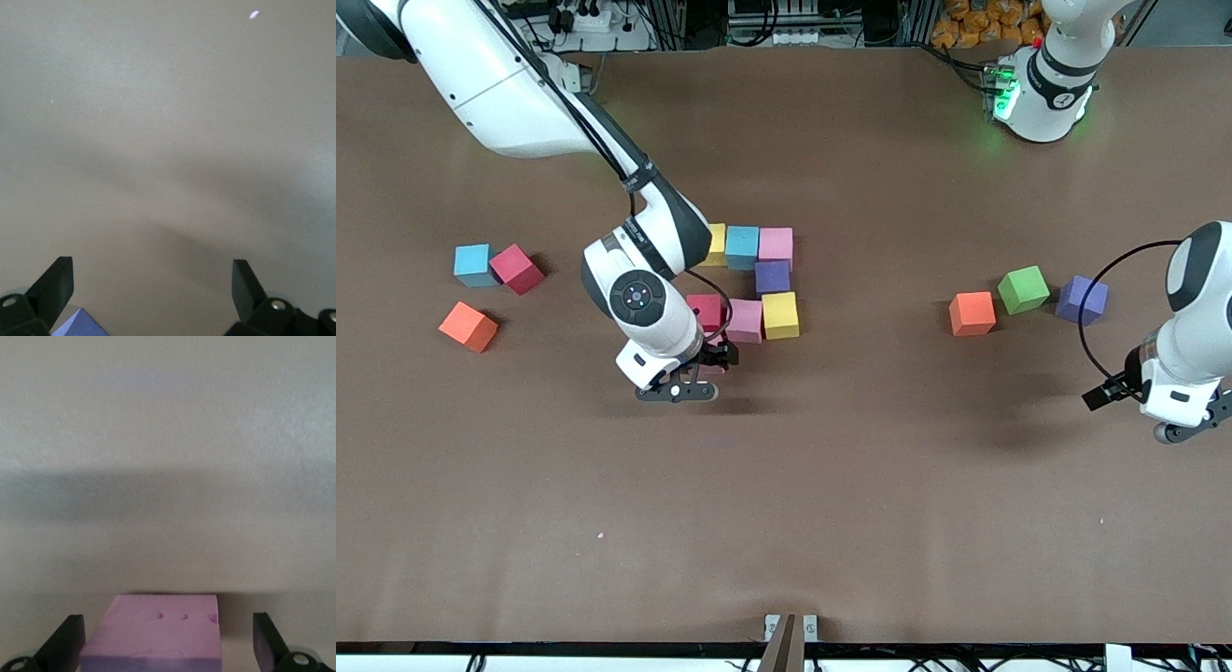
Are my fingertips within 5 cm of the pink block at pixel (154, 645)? yes
